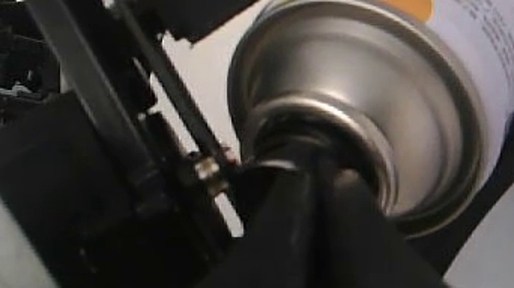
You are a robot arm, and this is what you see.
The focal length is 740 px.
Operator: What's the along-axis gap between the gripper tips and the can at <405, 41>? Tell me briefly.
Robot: 2.6 cm along the approach axis.
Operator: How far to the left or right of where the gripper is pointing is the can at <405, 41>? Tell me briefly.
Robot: 1.6 cm right, approximately.
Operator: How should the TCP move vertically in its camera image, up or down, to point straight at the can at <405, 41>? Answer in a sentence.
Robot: That's a move up.
